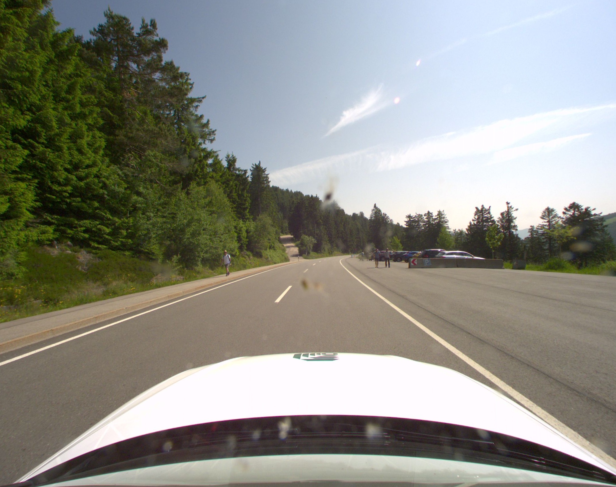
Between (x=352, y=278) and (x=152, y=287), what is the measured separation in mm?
9875

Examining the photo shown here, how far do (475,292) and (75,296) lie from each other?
1435 centimetres

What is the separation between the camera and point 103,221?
47.8 feet

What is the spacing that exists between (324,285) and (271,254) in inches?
1305

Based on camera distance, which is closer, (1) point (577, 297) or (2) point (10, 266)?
(1) point (577, 297)

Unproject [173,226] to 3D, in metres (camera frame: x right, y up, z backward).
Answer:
(-10.32, 1.27, -21.07)

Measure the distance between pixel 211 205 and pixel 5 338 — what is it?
66.1 feet

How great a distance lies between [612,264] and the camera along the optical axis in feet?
51.4

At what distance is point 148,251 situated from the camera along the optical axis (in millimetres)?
15804

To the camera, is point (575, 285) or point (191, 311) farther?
point (575, 285)

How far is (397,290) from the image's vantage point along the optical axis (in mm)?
10245

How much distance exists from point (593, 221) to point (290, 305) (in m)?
93.4

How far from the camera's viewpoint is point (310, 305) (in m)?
7.69

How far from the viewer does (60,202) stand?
1297 centimetres

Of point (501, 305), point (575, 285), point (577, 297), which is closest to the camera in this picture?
point (501, 305)

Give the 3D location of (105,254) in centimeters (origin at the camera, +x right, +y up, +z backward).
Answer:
(-1022, -57, -1391)

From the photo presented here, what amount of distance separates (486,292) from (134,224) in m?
17.9

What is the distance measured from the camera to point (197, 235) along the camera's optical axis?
19.4m

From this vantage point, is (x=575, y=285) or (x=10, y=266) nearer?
(x=10, y=266)

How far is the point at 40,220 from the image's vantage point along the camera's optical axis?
12.6 metres

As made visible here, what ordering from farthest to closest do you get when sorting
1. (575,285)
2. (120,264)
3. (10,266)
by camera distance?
(120,264)
(575,285)
(10,266)

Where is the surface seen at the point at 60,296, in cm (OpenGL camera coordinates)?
(-851, -180, -947)

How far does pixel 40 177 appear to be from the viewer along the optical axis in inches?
459
